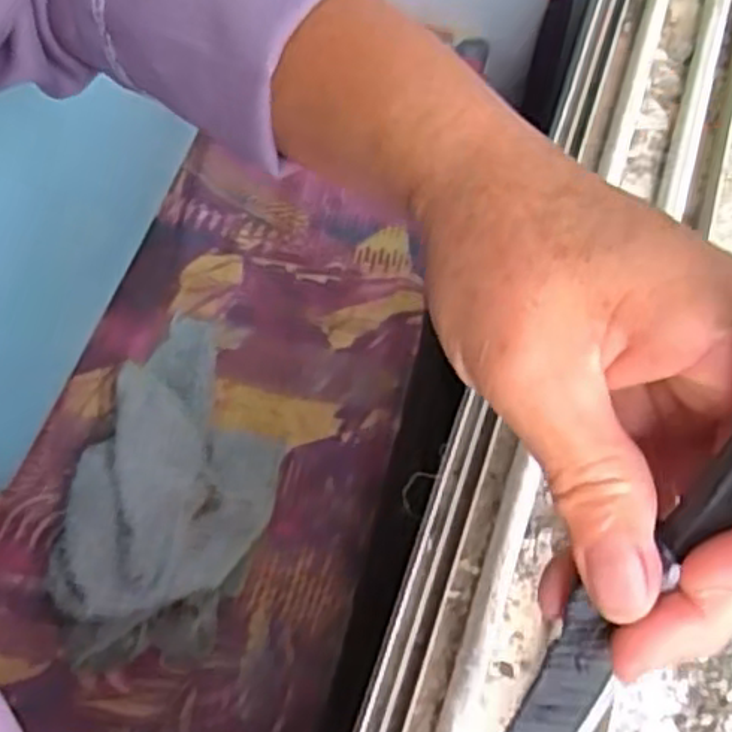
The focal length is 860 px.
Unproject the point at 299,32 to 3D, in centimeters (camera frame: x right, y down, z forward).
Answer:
(-1.9, -9.2, 23.1)

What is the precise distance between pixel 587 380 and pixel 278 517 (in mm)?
450

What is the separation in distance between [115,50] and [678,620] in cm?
23.1

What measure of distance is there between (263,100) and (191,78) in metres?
0.029

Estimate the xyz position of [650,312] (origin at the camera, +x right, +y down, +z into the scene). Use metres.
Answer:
(0.060, -0.011, 0.179)

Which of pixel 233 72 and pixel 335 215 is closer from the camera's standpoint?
pixel 233 72

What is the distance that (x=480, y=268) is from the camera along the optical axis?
193 millimetres

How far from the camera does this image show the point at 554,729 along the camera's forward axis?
0.779 ft

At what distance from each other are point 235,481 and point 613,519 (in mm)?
460

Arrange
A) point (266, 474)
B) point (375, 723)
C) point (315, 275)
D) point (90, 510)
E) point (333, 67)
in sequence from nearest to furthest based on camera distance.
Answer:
1. point (333, 67)
2. point (375, 723)
3. point (90, 510)
4. point (266, 474)
5. point (315, 275)

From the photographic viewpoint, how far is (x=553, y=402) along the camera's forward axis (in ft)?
0.605

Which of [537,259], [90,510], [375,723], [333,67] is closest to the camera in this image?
[537,259]

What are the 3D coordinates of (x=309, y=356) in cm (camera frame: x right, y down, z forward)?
(-4.3, -0.8, 66.1)

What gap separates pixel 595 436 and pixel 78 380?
0.539 metres

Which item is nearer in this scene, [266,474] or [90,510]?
[90,510]

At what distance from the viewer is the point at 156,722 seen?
0.568 m

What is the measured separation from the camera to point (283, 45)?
0.233m

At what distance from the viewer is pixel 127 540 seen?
0.561 m

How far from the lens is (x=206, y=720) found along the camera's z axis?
56.6 cm

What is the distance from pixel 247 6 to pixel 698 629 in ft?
0.641

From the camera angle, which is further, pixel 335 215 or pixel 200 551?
pixel 335 215

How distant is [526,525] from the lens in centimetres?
31.8

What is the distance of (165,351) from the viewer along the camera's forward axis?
2.167ft
